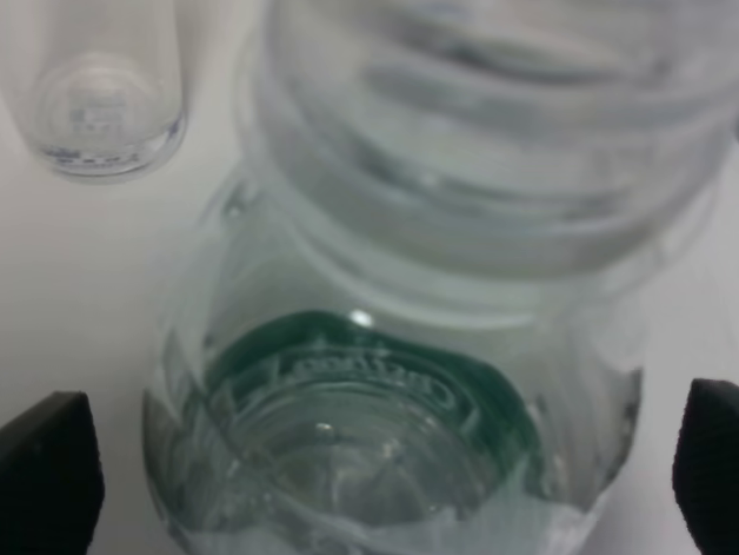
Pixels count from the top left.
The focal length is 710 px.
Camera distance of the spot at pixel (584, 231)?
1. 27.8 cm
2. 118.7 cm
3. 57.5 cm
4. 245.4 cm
1
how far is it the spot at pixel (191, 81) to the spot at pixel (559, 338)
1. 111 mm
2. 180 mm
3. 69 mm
2
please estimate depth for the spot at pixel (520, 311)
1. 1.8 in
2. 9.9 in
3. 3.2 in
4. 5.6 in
2
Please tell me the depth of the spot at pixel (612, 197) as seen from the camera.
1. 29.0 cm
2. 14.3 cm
1
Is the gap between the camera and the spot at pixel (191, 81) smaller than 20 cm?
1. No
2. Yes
1
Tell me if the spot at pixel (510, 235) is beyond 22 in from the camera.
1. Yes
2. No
2
